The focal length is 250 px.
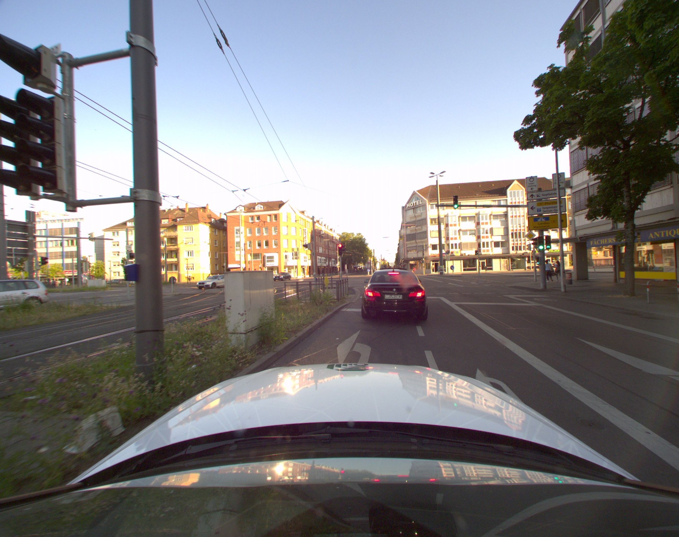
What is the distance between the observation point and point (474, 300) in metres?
11.5

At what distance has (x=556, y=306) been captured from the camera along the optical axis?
9.52 m

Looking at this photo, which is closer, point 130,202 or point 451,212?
point 130,202

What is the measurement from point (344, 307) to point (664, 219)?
17248 mm

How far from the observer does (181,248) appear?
6473 cm

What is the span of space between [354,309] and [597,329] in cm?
645

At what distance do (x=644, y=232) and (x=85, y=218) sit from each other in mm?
111859

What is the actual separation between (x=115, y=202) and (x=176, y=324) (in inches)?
227

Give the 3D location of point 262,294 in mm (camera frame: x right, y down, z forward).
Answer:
(-1638, 542, 5079)

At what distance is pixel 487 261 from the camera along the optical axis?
63.1 metres

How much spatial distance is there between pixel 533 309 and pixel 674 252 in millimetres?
10532

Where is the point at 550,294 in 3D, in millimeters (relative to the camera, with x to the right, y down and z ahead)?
(10533, 1365, 12954)

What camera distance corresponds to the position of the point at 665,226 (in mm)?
11468

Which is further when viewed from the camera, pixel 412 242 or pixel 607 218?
pixel 412 242

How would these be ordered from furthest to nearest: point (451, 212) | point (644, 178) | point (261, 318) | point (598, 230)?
point (451, 212) > point (598, 230) > point (644, 178) > point (261, 318)

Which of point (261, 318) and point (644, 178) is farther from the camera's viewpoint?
point (644, 178)

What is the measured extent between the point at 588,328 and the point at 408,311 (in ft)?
14.0

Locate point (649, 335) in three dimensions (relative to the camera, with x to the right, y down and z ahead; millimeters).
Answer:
(6530, 1449, 5432)

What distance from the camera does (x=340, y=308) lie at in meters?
9.23

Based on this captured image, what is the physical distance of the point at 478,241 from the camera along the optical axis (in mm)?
56681

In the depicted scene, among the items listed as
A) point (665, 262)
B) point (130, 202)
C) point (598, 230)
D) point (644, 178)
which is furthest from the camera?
point (598, 230)

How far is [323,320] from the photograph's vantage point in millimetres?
7065

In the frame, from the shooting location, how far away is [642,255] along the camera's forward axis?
1506 cm
